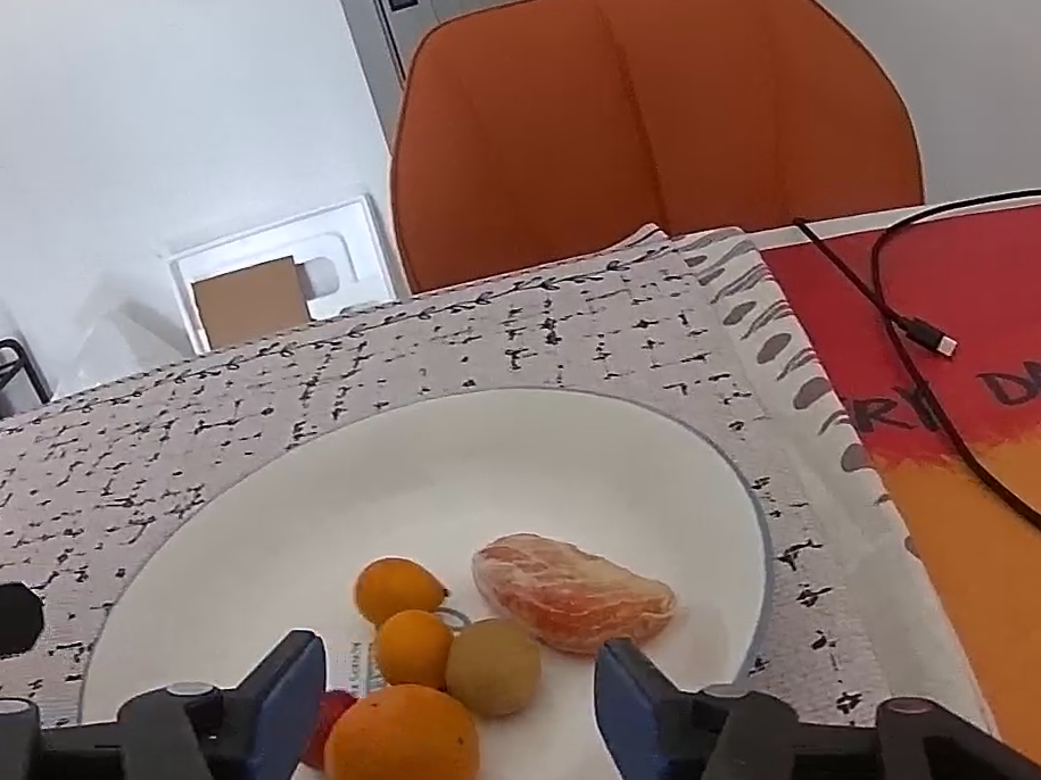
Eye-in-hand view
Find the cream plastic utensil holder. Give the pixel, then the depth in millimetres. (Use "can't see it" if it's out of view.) can't see it
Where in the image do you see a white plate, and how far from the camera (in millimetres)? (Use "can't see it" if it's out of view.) (x=659, y=459), 256 mm
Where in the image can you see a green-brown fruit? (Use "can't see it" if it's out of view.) (x=493, y=665)
